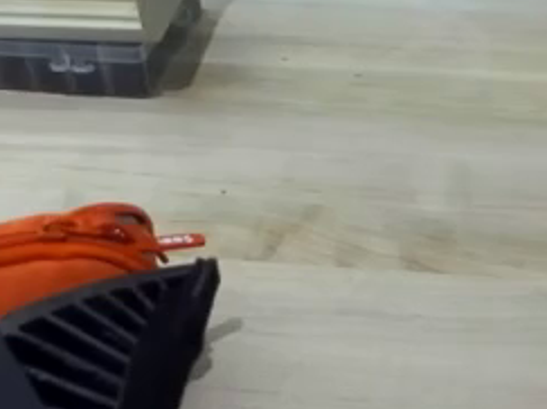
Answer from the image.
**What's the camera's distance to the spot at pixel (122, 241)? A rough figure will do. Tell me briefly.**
Roughly 321 mm from the viewpoint.

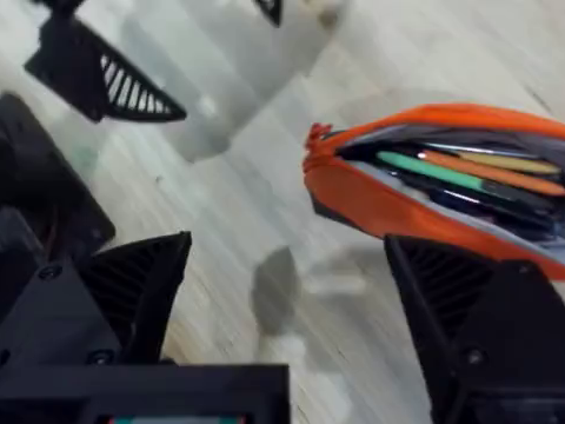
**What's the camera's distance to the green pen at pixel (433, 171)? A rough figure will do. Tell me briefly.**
Roughly 337 mm from the viewpoint.

